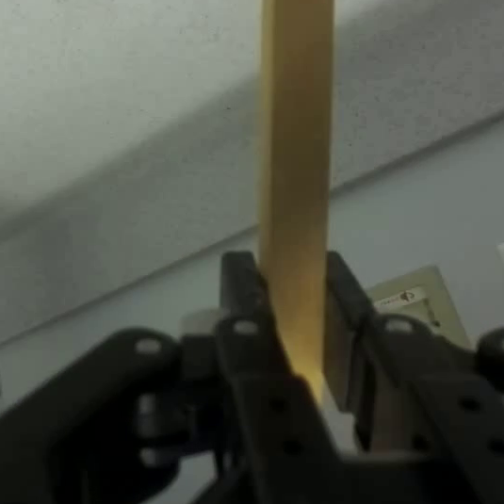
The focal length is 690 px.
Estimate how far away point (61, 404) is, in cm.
10.5
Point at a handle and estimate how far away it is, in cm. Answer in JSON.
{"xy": [299, 57], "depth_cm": 13.9}
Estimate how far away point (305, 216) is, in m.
0.146
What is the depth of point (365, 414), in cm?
12.9
